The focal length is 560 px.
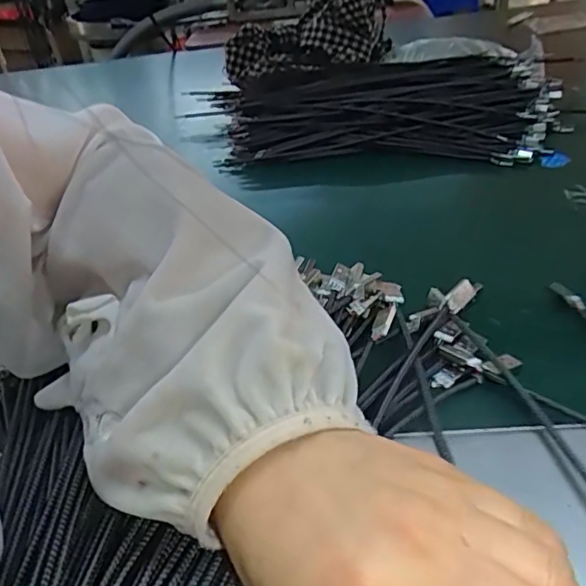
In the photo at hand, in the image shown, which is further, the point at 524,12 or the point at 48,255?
the point at 524,12

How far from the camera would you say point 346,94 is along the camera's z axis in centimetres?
54.3

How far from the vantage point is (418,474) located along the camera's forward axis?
185 mm

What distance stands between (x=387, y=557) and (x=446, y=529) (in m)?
0.021

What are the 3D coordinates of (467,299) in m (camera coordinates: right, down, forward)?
(0.103, 0.004, 0.332)

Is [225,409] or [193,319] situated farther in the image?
[193,319]

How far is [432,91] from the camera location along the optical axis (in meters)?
0.511

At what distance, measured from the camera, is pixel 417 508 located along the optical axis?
0.172m

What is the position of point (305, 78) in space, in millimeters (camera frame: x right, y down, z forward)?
(14, -236, 616)

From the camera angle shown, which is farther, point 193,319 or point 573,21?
point 573,21

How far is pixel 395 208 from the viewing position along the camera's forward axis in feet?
1.656

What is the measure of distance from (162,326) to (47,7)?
1647 millimetres

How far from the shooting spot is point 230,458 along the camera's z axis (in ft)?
0.627

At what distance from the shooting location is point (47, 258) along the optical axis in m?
0.272

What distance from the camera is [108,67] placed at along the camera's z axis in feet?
3.472

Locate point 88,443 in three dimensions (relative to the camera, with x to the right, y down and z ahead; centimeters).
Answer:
(-9.0, 6.6, 24.7)

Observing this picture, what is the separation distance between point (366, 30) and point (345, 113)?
5.08 inches

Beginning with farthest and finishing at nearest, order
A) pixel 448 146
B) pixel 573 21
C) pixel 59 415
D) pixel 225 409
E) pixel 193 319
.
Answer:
pixel 573 21 → pixel 448 146 → pixel 59 415 → pixel 193 319 → pixel 225 409

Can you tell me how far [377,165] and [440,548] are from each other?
42.2 cm

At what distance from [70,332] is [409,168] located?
346mm

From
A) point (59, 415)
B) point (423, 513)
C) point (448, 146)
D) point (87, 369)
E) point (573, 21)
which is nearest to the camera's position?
point (423, 513)

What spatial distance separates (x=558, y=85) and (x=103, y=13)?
84.2 centimetres

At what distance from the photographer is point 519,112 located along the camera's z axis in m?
0.483
